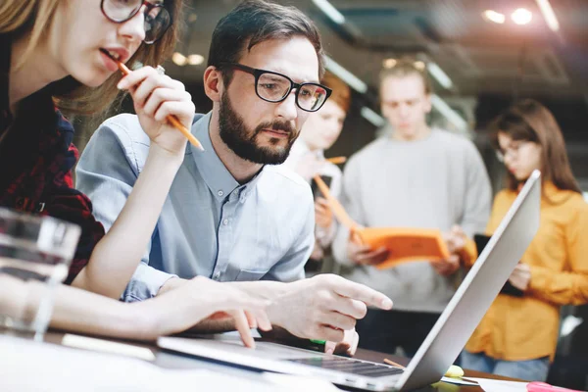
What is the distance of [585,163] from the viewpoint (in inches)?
120

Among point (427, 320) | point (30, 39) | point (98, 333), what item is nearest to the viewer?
point (98, 333)

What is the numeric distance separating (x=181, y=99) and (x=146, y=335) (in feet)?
1.25

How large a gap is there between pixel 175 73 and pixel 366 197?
1.79 meters

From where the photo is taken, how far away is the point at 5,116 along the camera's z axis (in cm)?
105

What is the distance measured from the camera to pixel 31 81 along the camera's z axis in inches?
43.8

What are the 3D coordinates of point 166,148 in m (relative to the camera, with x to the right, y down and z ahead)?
(-0.21, -0.08, 1.08)

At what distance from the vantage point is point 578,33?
3205 millimetres

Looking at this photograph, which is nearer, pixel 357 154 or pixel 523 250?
pixel 523 250

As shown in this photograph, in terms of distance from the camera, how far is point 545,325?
295cm

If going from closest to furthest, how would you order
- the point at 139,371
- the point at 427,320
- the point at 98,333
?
the point at 139,371 → the point at 98,333 → the point at 427,320

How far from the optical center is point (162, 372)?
2.01 ft

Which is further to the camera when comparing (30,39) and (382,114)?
(382,114)

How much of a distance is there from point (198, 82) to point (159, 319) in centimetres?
97

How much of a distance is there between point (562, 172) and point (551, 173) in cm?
5

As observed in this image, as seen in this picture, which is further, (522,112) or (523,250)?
(522,112)

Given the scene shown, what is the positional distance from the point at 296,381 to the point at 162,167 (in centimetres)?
50

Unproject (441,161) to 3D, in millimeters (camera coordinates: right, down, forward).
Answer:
(708, -167, 3230)

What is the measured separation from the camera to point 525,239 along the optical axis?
3.36 ft

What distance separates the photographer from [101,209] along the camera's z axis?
1.32 meters

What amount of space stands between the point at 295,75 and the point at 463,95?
6.46 ft

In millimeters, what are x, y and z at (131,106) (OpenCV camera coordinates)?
(-286, -158, 1186)

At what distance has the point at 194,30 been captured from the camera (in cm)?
266
